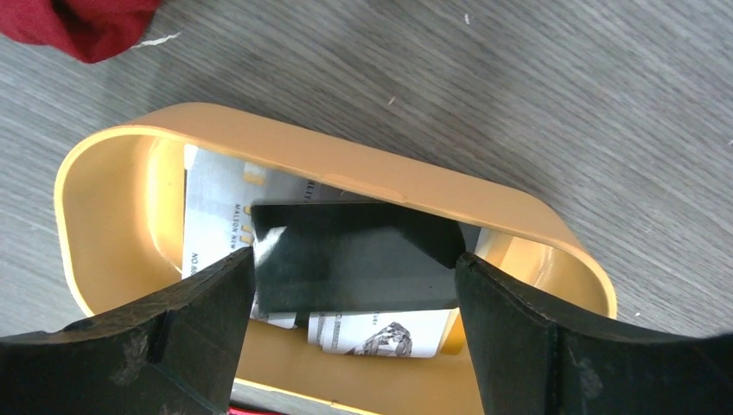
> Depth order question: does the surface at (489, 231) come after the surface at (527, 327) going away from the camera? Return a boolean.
true
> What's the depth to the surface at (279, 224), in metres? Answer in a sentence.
The distance between the lens and the surface at (279, 224) is 0.143 m.
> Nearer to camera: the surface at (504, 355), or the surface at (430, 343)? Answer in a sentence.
Looking at the surface at (504, 355) and the surface at (430, 343), what sits nearer the lens is the surface at (504, 355).
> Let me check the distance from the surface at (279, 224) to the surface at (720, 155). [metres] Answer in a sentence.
The surface at (279, 224) and the surface at (720, 155) are 0.164 m apart.
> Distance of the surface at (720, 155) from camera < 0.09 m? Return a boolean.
false
